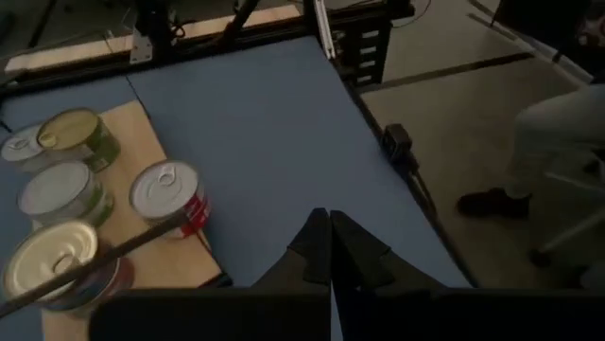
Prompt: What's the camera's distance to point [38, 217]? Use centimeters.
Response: Roughly 37.6 centimeters.

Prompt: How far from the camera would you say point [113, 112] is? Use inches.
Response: About 22.2 inches from the camera.

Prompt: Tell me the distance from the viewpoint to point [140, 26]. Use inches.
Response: Around 26.2 inches.

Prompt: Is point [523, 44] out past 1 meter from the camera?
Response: Yes.

